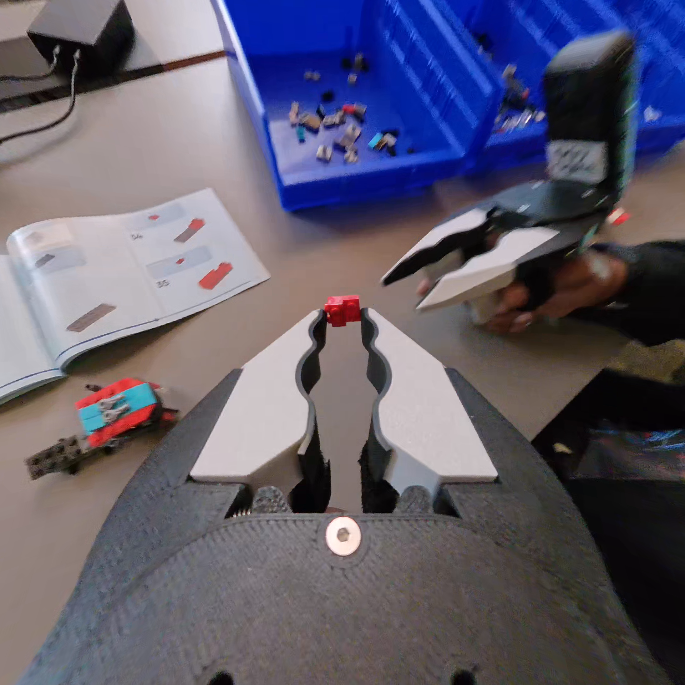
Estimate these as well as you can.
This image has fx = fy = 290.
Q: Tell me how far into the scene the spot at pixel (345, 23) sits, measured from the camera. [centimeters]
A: Approximately 39.0 centimeters
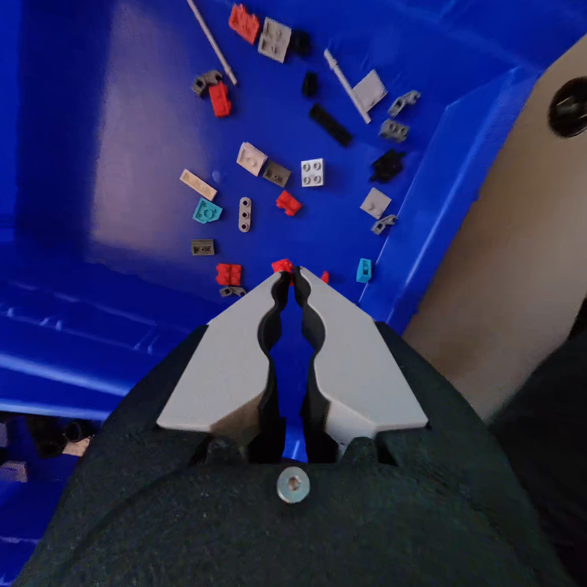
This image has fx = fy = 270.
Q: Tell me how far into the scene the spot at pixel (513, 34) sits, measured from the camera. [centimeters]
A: Approximately 12.5 centimeters
